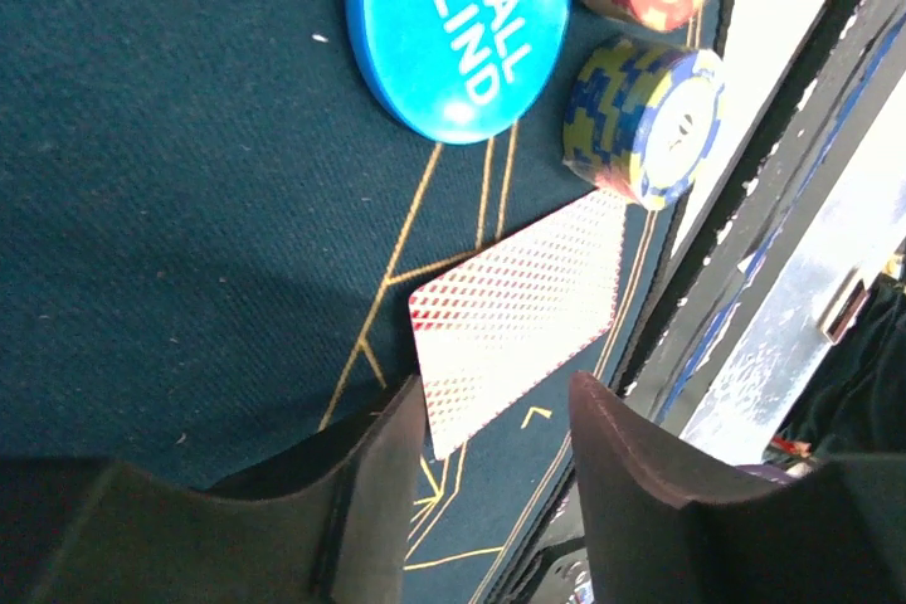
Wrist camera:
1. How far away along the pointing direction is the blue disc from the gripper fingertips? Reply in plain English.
Estimated 19 mm.
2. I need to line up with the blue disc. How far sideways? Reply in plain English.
8 mm to the left, more or less.
